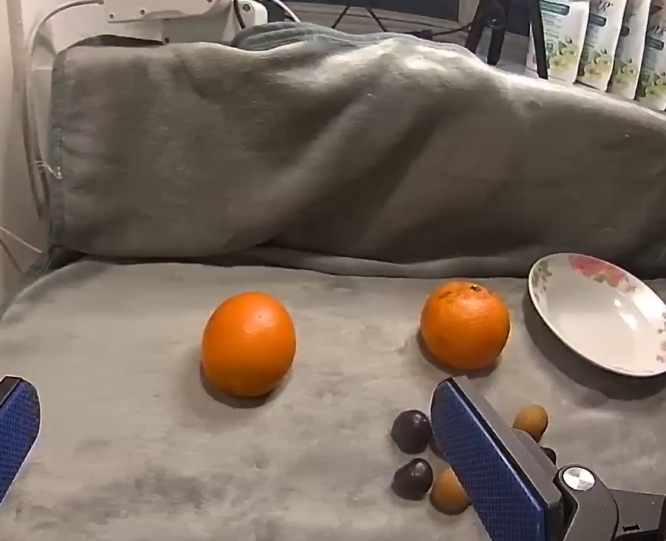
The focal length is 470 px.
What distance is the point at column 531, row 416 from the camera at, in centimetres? 29.6
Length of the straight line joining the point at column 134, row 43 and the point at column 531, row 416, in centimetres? 44.1
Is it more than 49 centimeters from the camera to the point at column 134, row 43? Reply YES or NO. NO
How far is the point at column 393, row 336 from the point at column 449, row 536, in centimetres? 17.3
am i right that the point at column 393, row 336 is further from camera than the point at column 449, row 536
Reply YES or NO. YES
